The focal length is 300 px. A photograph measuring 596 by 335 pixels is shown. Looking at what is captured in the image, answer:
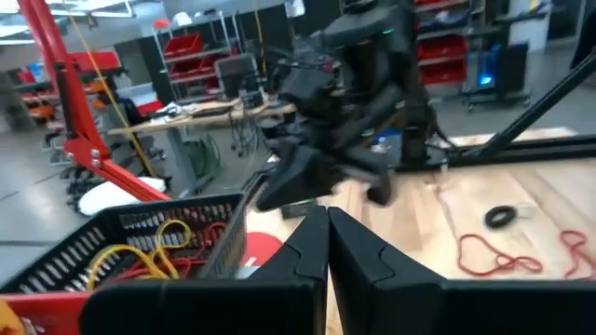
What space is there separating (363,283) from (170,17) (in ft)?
17.127

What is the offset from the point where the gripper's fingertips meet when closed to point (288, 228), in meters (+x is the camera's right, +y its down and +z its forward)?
(-0.032, 0.087, 0.440)

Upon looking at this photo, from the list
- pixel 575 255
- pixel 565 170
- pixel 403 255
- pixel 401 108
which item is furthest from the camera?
pixel 565 170

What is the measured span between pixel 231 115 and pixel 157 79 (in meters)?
3.070

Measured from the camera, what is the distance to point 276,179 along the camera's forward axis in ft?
0.978

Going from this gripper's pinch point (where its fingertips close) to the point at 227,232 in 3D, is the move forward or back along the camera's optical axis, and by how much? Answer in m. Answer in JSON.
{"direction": "forward", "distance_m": 0.115}

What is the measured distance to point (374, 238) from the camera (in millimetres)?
78

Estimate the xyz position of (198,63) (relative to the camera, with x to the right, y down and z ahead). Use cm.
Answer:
(-144.9, -151.9, 427.9)

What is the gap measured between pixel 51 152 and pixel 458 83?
4442mm

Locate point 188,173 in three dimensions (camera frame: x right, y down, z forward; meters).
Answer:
(-1.078, 0.032, 2.899)

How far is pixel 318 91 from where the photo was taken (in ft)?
0.884

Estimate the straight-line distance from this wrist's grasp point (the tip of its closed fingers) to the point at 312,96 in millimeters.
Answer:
185

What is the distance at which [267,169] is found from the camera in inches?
30.59

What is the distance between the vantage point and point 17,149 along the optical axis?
4.464 m

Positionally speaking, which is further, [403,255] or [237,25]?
[237,25]

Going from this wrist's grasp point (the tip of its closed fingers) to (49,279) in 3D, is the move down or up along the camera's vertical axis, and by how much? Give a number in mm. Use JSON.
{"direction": "down", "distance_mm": 63}

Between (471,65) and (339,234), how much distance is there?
13.602 feet

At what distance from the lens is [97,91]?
235.3cm

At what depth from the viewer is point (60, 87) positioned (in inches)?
13.95

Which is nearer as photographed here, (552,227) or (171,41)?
(552,227)

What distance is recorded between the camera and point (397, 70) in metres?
0.314

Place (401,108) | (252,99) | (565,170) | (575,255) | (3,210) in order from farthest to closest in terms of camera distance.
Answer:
1. (3,210)
2. (252,99)
3. (565,170)
4. (575,255)
5. (401,108)

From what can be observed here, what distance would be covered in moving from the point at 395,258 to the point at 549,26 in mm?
4620

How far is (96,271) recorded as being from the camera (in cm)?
25.0

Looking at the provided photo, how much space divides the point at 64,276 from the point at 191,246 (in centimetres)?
9.5

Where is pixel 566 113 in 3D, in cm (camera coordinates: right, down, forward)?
(244.2, -52.5, 273.6)

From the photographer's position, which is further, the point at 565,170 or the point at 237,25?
the point at 237,25
